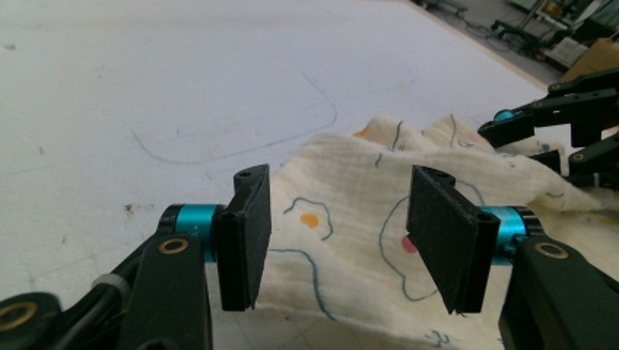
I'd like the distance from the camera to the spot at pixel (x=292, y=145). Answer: I'd say 0.210 metres.
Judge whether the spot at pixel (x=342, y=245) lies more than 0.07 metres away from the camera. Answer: yes
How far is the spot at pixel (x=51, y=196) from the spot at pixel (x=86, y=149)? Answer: Somewhere around 0.032 metres.
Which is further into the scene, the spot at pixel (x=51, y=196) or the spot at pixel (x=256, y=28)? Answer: The spot at pixel (x=256, y=28) is farther.
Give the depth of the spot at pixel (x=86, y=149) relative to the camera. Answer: Roughly 0.166 metres.
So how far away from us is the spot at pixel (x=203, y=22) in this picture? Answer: I'd estimate 0.294 metres.
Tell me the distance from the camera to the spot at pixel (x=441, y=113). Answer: About 0.296 metres.
